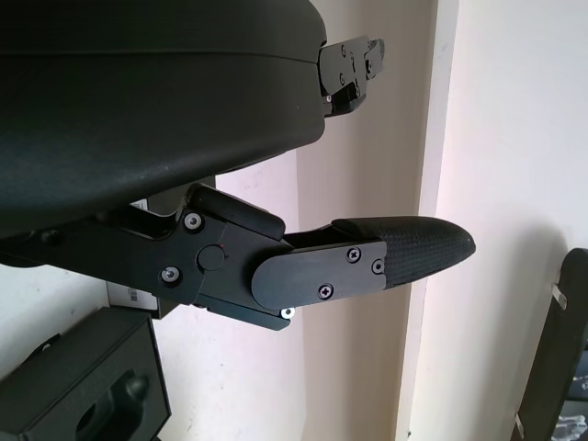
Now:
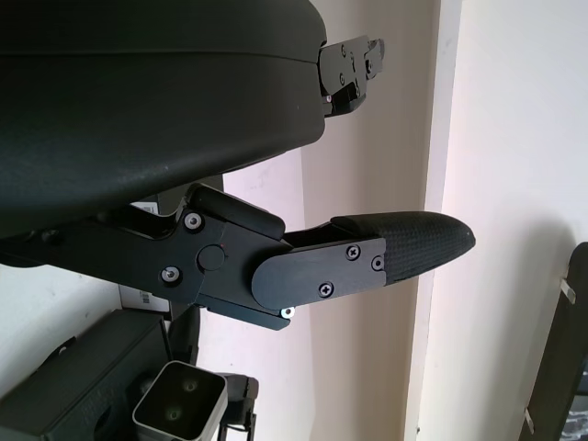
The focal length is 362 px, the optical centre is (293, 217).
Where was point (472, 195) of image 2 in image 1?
[466, 199]
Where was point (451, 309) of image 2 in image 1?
[443, 312]
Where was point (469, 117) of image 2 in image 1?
[465, 121]
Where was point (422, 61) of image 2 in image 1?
[418, 64]
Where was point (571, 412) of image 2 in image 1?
[560, 418]
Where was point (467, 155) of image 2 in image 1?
[461, 159]
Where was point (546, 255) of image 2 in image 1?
[538, 261]
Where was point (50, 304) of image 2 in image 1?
[35, 300]
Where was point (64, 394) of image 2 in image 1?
[46, 392]
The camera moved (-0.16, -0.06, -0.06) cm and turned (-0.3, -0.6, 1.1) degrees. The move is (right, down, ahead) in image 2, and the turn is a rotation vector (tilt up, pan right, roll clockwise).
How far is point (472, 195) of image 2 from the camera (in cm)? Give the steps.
In image 1: (466, 199)
Lens distortion: small
Corrected for the turn = (466, 199) rotated by (0.3, 0.6, -1.1) degrees = (470, 194)
Shift in x = 470 - 472 = -2 px, too small to triangulate
Estimated depth ~ 21.0 cm
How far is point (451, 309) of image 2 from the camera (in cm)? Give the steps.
In image 1: (443, 312)
Lens distortion: small
Corrected for the turn = (443, 312) rotated by (0.3, 0.6, -1.1) degrees = (449, 307)
Shift in x = 449 - 451 = -2 px, too small to triangulate
Estimated depth ~ 23.7 cm
